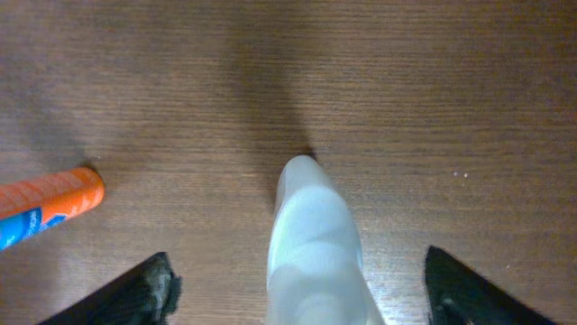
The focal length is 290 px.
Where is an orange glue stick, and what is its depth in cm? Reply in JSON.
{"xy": [42, 199], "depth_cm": 14.3}
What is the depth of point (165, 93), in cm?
18.0
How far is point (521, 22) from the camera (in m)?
0.173
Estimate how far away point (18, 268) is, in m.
0.198
